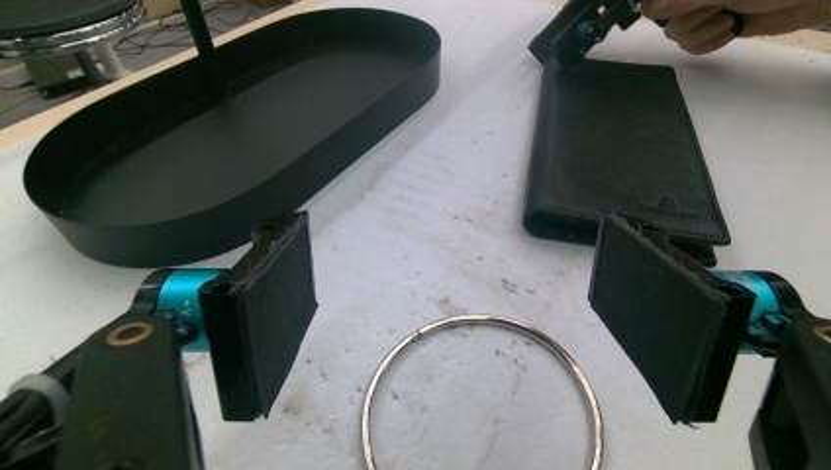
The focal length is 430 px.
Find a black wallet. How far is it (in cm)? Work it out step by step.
Pixel: (618, 163)
Edge pixels: (534, 144), (707, 169)
Apparent size = √((707 − 534)² + (169 − 144)²) = 175 px
Actual size ≈ 9.6 cm
Distance from the camera = focal length × actual size / apparent size = 430 × 9.6 / 175 = 23.6 cm
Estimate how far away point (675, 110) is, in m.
0.280
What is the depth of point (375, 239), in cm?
22.0
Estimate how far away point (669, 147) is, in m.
0.251
